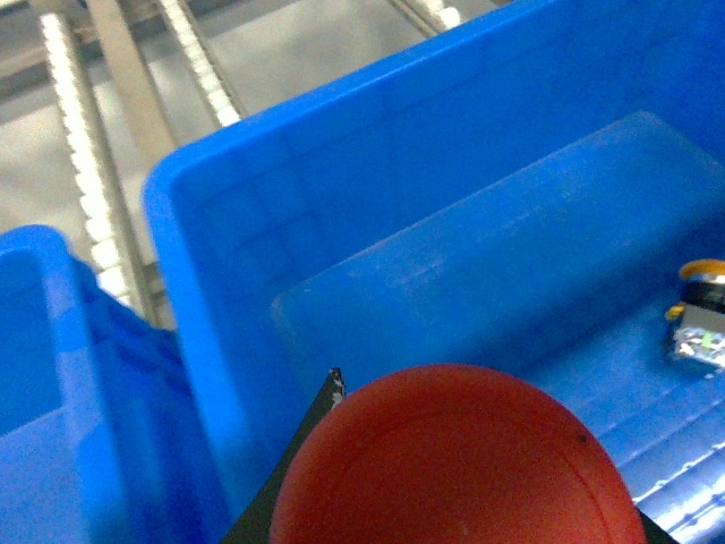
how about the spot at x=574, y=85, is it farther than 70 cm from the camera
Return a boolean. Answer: false
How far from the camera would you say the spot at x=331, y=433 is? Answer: 6.8 cm
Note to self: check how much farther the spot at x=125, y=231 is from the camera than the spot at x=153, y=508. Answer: 29.7 cm
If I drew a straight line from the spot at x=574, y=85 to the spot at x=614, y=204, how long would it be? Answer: 11.0 cm
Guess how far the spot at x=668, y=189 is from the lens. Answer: 39.5 cm
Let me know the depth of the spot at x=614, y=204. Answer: 39.4 cm
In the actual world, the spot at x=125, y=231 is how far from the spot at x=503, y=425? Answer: 50.2 cm
